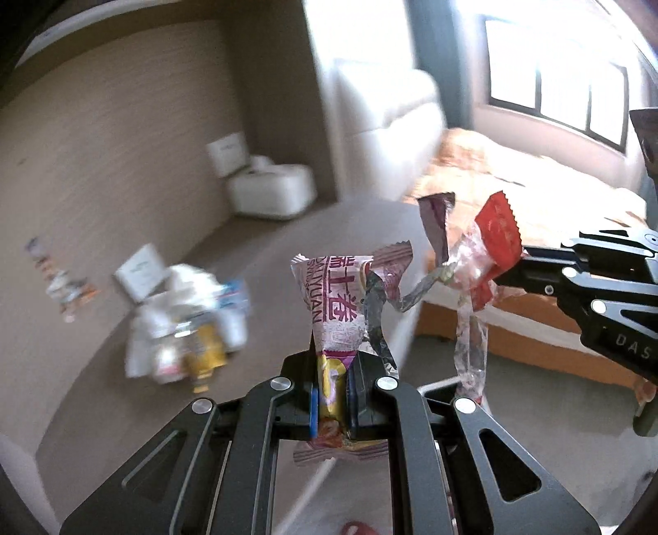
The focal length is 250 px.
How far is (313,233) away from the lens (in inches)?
17.97

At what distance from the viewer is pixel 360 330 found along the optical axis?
9.2cm

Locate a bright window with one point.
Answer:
(555, 74)

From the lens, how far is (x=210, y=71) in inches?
14.28

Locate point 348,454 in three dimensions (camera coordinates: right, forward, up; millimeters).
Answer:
(8, 88, -77)

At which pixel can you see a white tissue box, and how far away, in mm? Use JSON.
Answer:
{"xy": [272, 194], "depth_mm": 465}

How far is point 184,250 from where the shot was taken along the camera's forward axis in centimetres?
47.1

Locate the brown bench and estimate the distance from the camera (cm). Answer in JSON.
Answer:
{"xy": [288, 243], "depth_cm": 44.5}

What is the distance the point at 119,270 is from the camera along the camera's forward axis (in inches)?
13.36

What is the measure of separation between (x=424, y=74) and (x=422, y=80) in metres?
0.213

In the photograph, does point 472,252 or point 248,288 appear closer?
point 472,252

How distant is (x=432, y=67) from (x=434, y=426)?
2374 mm

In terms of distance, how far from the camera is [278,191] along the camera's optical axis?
456 mm

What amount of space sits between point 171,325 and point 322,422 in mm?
294

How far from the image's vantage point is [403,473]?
44 millimetres

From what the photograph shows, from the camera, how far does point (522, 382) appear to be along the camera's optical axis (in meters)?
0.821

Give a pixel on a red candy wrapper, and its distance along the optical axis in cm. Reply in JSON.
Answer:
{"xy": [498, 231], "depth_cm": 10.6}

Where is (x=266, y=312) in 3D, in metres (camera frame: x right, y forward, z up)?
(-0.084, 0.335, -0.052)

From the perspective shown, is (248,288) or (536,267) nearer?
(536,267)

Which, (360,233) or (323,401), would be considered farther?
(360,233)

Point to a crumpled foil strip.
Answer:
(376, 317)

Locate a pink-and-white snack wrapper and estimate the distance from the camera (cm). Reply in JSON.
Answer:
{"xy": [335, 296], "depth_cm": 9.7}

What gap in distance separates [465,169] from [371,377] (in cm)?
148.6
